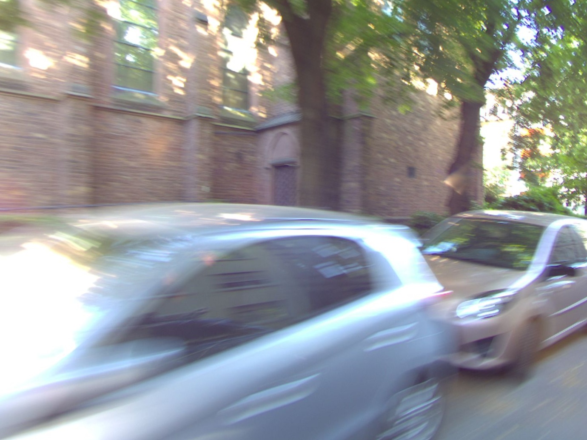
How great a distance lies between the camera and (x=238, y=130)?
2036 centimetres

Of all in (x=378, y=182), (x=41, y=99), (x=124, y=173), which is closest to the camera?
(x=41, y=99)

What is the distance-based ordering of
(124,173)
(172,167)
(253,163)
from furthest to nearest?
(253,163), (172,167), (124,173)

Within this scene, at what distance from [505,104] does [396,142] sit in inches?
194

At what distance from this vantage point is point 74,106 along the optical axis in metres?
14.8

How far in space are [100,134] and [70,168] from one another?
2.24m

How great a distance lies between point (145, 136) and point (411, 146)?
12573 millimetres

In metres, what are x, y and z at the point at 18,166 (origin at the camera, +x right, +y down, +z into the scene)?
(-9.56, -1.82, 14.84)

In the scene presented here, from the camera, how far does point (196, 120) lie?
1772 cm

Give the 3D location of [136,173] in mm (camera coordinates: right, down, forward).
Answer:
(-6435, -1833, 17376)

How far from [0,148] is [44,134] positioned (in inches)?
56.8

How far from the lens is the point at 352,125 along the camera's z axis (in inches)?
682

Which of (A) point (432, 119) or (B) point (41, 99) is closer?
(B) point (41, 99)

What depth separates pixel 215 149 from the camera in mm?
19604

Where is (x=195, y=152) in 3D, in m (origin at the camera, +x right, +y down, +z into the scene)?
(-4.09, -2.72, 17.73)

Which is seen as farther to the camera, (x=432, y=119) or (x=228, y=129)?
(x=432, y=119)

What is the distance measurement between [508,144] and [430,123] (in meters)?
6.04

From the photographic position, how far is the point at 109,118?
54.7ft

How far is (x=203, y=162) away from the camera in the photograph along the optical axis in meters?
17.9

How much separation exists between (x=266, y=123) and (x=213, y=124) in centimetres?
265

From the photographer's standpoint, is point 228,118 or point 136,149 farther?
point 228,118

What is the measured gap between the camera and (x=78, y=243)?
181 centimetres

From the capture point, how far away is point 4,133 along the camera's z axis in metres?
14.5
